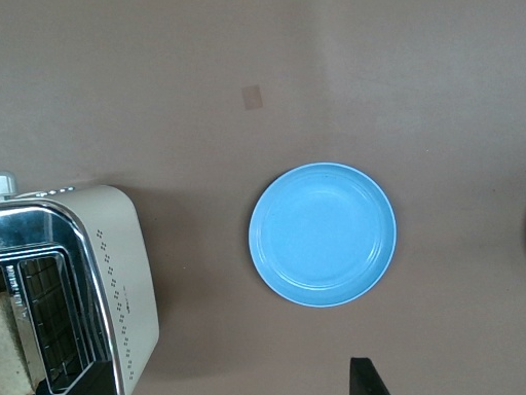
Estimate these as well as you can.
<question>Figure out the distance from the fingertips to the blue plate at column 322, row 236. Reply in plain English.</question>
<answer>approx 39.9 cm</answer>
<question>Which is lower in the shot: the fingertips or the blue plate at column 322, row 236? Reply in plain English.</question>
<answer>In the shot, the fingertips appear lower than the blue plate at column 322, row 236.</answer>
